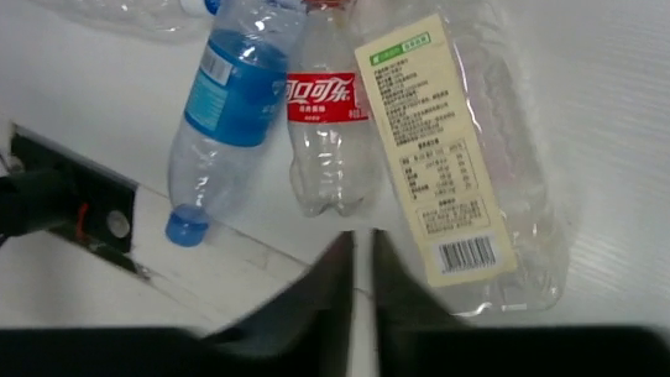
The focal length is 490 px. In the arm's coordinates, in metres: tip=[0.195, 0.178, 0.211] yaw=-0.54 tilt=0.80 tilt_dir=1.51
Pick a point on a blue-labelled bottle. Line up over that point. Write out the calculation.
Blue-labelled bottle: pixel (236, 97)
Spot straight below the gripper: (466, 177)
Gap right in the image ≈ -0.169 m
Gap up in the image ≈ 0.040 m
Image right, in the arm's axes = (cos(yaw), sin(yaw)) = (cos(-0.54), sin(-0.54)) = (0.858, -0.514)
Image up, in the arm's axes = (-sin(yaw), cos(yaw)) = (0.514, 0.858)
Move = gap right × image right + gap up × image up = -0.169 × (0.858, -0.514) + 0.040 × (0.514, 0.858) = (-0.124, 0.121) m
New position = tip + move = (0.195, 0.178) + (-0.124, 0.121) = (0.071, 0.299) m
Length of the move = √((-0.124)² + 0.121²) = 0.173 m
Lined up before the move (within 0.02 m)? 0.173 ≥ 0.02, so no
